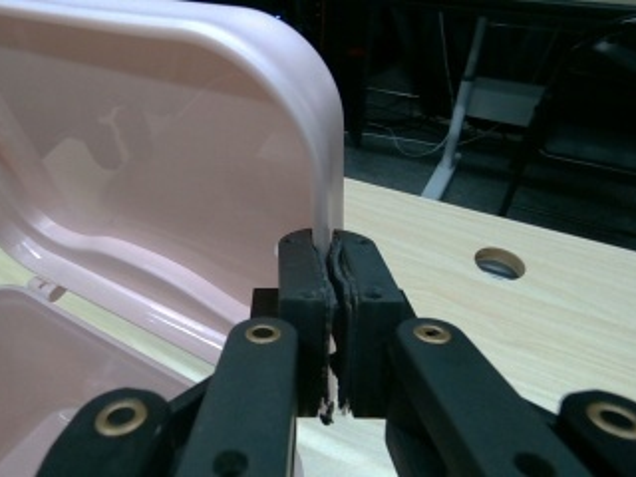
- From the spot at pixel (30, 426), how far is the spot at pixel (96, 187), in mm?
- 209 millimeters
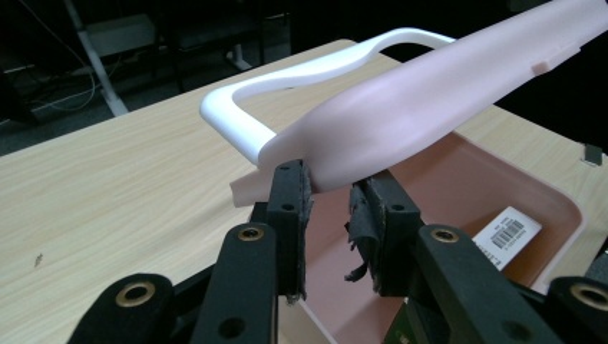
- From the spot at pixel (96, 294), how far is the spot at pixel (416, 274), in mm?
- 340 millimeters
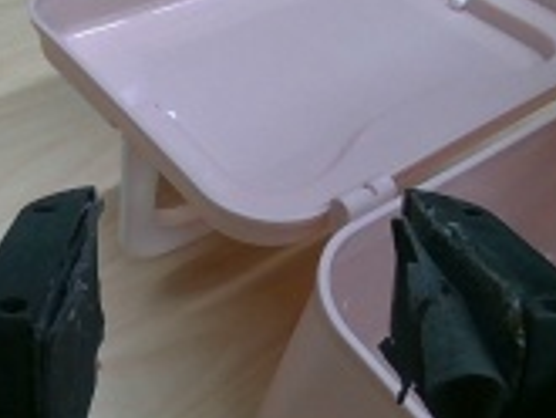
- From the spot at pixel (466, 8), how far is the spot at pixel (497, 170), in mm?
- 131 millimeters
